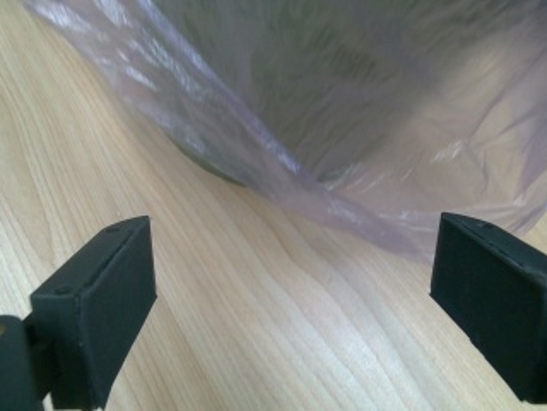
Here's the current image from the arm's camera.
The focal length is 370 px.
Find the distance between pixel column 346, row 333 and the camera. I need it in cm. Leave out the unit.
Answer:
20
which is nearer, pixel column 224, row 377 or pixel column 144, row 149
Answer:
pixel column 224, row 377
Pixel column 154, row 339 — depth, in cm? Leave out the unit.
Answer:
17
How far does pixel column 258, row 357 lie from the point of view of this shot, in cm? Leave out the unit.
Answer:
18
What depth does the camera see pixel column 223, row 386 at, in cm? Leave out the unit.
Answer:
17
